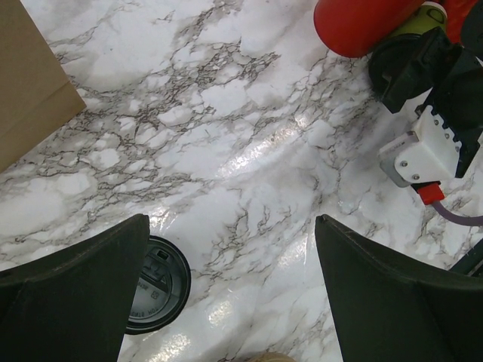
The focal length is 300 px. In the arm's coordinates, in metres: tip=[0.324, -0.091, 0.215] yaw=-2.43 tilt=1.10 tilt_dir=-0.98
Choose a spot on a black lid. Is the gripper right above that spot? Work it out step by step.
Black lid: pixel (164, 280)
Going straight down, the gripper lands at: (199, 235)
Offset right in the image ≈ -0.036 m
Offset up in the image ≈ -0.046 m
Image right, in the arm's axes = (cos(yaw), sin(yaw)) = (cos(-2.43), sin(-2.43)) = (-0.757, -0.653)
Image up, in the arm's axes = (-sin(yaw), cos(yaw)) = (0.653, -0.757)
Move = offset right × image right + offset up × image up = -0.036 × (-0.757, -0.653) + (-0.046) × (0.653, -0.757) = (-0.003, 0.058) m
Target = tip + move = (0.324, -0.091) + (-0.003, 0.058) = (0.321, -0.033) m
Length of the move = √((-0.003)² + 0.058²) = 0.058 m
Lined up (within 0.02 m)? 0.058 ≥ 0.02, so no
